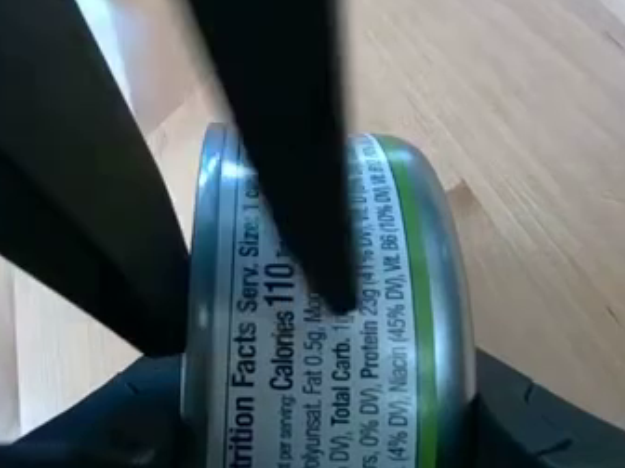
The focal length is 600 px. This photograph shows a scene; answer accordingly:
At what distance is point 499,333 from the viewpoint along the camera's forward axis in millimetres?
133

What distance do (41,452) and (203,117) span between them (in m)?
0.191

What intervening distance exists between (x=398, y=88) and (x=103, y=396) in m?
0.126

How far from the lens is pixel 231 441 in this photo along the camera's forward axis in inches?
2.49

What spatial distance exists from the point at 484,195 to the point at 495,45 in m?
0.040

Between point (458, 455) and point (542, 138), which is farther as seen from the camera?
point (542, 138)

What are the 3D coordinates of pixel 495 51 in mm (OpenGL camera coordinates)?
(45, 46, -154)

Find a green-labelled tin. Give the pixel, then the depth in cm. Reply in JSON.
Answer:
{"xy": [328, 363], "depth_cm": 6.5}

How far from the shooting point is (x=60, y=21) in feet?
0.203

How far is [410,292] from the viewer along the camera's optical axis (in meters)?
0.070

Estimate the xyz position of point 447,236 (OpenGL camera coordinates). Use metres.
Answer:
(0.017, 0.000, -0.078)

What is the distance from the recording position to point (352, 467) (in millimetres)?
63

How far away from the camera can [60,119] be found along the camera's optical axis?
5.7 cm

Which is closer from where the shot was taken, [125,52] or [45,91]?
[45,91]

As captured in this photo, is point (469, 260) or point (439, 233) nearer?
point (439, 233)

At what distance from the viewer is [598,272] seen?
125mm

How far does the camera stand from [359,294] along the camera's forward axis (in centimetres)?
6.7

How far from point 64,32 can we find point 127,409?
0.041 m
